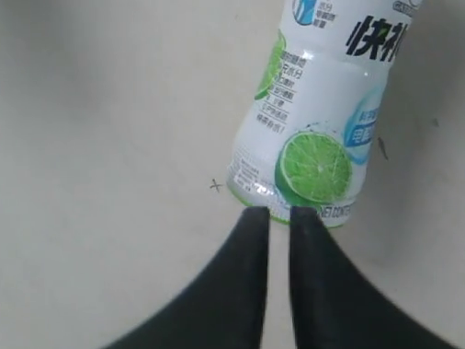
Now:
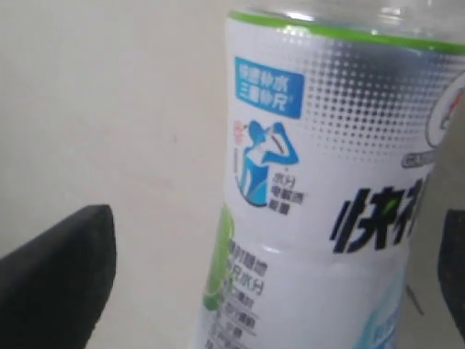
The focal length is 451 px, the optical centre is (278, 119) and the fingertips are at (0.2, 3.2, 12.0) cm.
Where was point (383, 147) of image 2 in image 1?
out of view
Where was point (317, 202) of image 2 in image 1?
[342, 20]
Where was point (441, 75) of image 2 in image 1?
out of view
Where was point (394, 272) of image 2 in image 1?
[378, 80]
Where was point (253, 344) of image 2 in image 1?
[290, 108]
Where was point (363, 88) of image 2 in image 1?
out of view
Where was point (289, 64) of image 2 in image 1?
out of view
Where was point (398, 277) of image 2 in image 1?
[380, 86]
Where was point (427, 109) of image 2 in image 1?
out of view
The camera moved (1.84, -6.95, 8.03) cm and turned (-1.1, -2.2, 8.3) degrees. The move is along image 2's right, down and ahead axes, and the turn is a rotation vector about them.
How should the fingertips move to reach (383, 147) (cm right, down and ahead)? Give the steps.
Same point in image 1: out of view, so can't triangulate
Depth by eye ≈ 10.6 cm
Right of the camera = (x - centre x) · depth / focal length = (383 - 278) · 10.6 / 451 = 2.5 cm
Down from the camera = (y - centre y) · depth / focal length = (147 - 119) · 10.6 / 451 = 0.7 cm
Offset = (right, down, depth) - fingertips = (2.5, 0.7, 10.6) - (0.2, 3.2, 12.0) = (2.3, -2.5, -1.4) cm
Would the fingertips close on that exact spot? no
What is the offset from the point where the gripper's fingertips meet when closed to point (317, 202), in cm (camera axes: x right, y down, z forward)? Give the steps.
Same point in image 1: (342, 20)
Lens distortion: small
Corrected for the turn = (342, 20) rotated by (1.1, 2.2, -8.3) degrees = (344, 1)
Shift in y = 1 - 202 = -201 px
Pixels from centre = 1 - 119 = -118 px
Depth = (focal length · move down - pixels from centre · move ahead) / shift = (451 · (-6.95) - (-118) · 8.03) / (-201) = (-3134.45 - (-947.54)) / (-201) = -2186.91 / (-201) = 10.9 cm
Right of the camera = (x - centre x) · depth / focal length = (317 - 278) · 10.9 / 451 = 0.9 cm
Down from the camera = (y - centre y) · depth / focal length = (202 - 119) · 10.9 / 451 = 2.0 cm
Offset = (right, down, depth) - fingertips = (0.9, 2.0, 10.9) - (0.2, 3.2, 12.0) = (0.7, -1.2, -1.1) cm
Would the fingertips close on that exact spot? maybe
